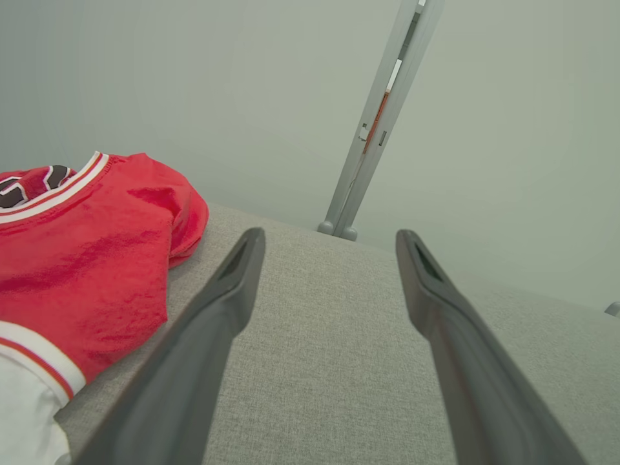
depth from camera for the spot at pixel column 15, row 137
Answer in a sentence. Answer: It's 72.5 centimetres away.
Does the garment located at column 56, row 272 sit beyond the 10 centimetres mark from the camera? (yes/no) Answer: Yes
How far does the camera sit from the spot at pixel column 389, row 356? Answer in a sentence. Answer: The depth is 30.8 centimetres.
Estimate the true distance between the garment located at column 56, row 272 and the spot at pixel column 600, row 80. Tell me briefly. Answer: Straight line: 101.0 centimetres.
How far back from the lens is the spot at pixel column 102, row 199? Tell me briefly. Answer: 27.2 centimetres or so.
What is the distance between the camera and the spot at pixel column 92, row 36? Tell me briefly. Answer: Looks like 62.2 centimetres.
